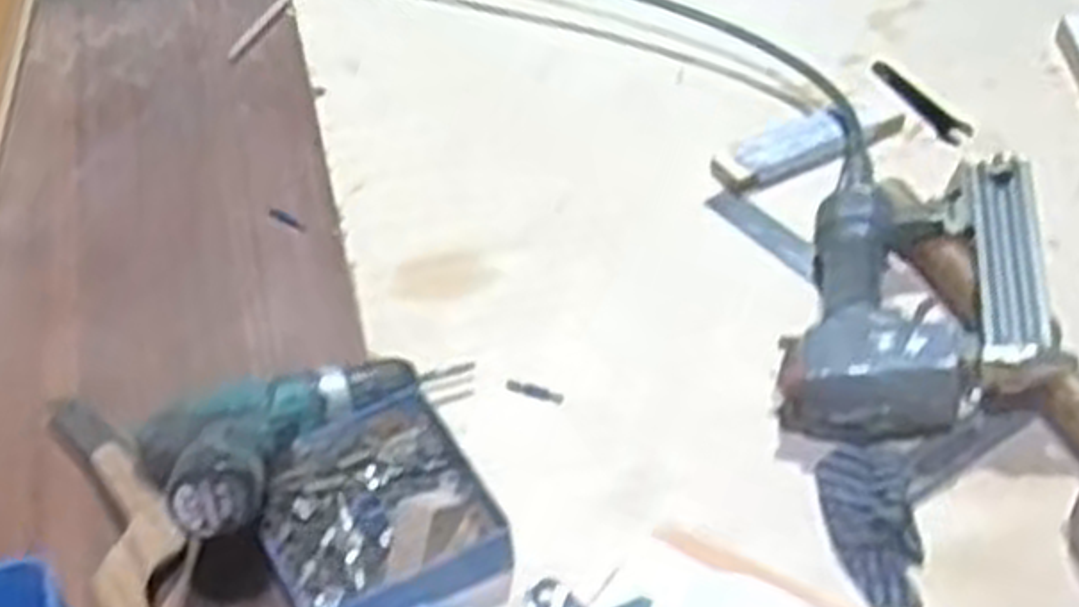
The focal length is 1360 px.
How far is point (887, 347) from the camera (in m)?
0.85
